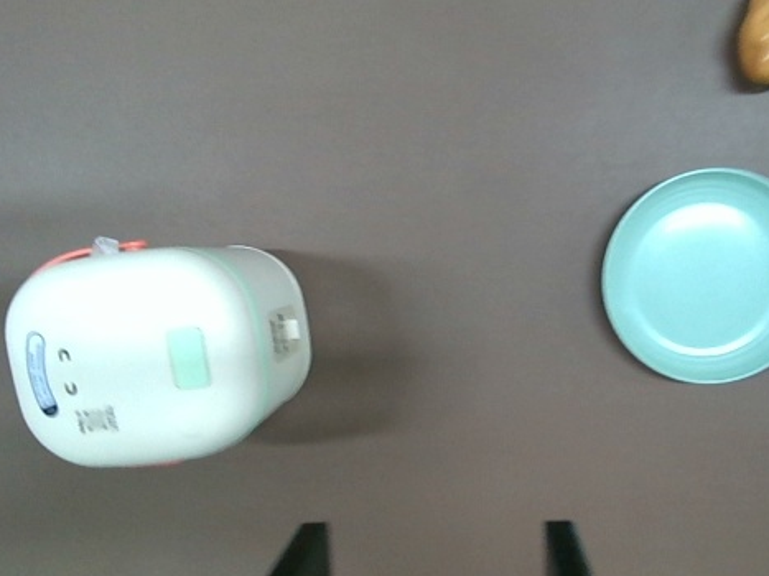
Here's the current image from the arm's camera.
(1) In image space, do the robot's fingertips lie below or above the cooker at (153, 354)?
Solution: The robot's fingertips appear below the cooker at (153, 354) in the photo.
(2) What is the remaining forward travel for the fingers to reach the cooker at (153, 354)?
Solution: 0.30 m in the pointing direction.
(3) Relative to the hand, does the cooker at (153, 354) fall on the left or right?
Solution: I'm going with left.
